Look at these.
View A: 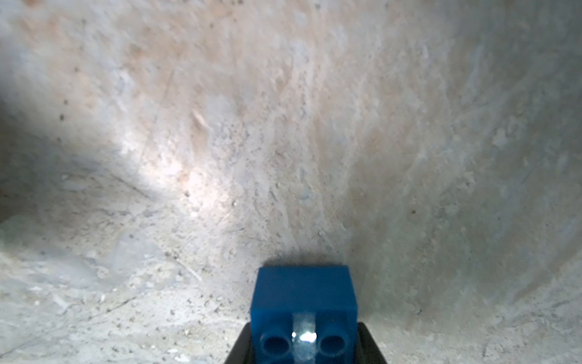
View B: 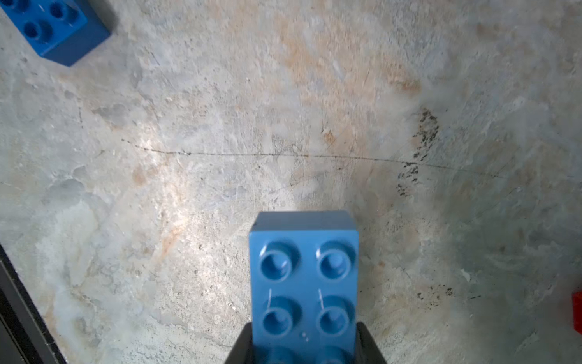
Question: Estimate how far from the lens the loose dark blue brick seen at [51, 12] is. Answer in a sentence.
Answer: It's about 0.136 meters away.

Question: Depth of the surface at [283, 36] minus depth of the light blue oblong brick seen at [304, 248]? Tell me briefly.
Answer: Close to 0.091 meters.

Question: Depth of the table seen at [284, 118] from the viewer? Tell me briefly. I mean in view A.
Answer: Close to 0.078 meters.

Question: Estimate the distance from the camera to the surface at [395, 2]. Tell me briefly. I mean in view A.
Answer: Maybe 0.069 meters.

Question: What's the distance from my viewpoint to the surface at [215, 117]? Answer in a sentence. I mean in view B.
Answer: The surface at [215, 117] sits about 0.168 meters away.

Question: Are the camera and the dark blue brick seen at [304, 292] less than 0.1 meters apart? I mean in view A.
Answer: Yes

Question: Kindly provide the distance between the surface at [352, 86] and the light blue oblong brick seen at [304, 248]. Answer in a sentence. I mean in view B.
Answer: The distance is about 0.128 meters.

